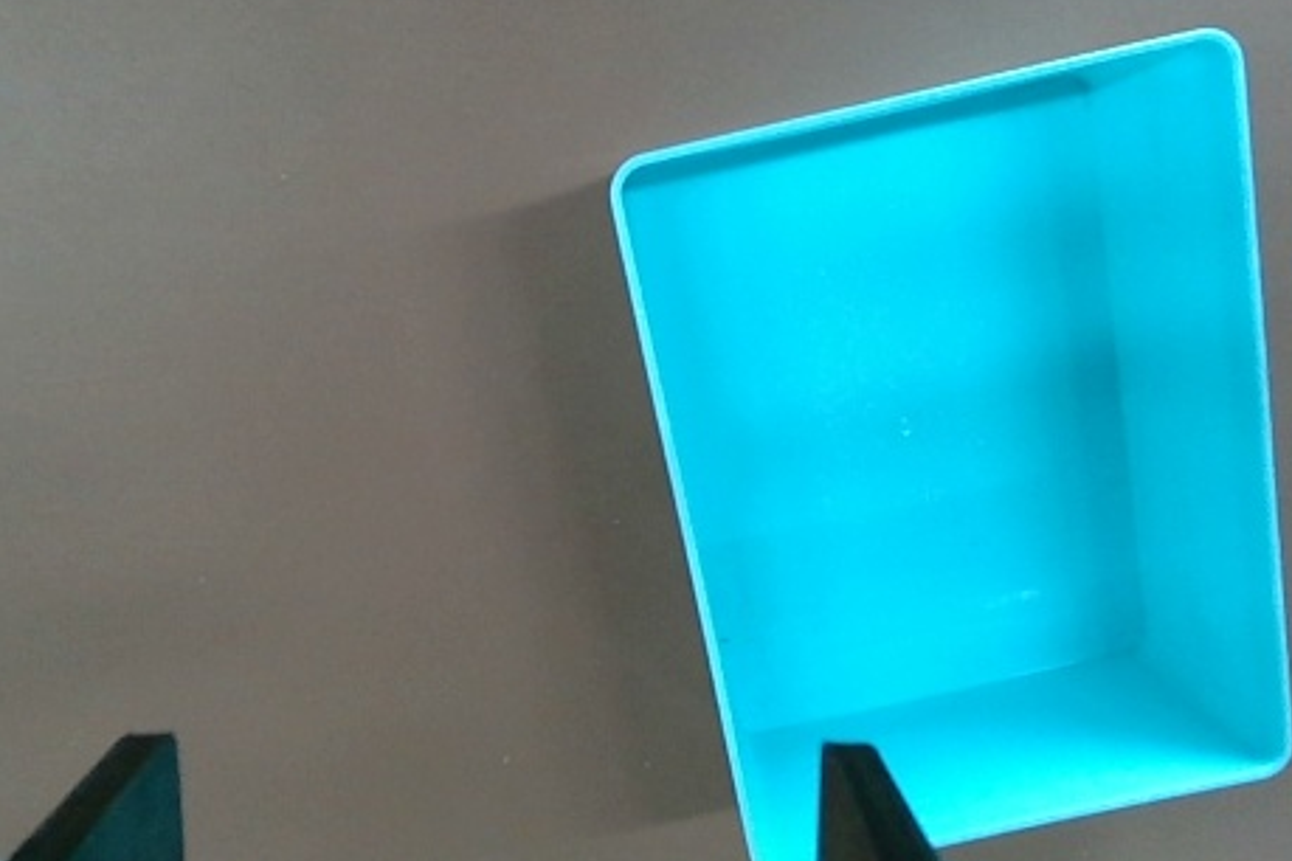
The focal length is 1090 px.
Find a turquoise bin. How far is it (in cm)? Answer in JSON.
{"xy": [952, 322], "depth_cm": 52.2}
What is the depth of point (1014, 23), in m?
0.494
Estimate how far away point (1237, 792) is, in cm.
58.4
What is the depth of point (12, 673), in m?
0.548
